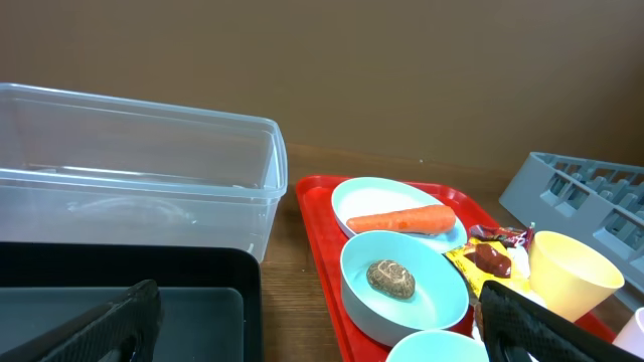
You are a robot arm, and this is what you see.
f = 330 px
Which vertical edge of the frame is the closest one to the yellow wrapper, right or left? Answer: Right
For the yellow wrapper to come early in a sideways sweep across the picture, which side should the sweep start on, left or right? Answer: Right
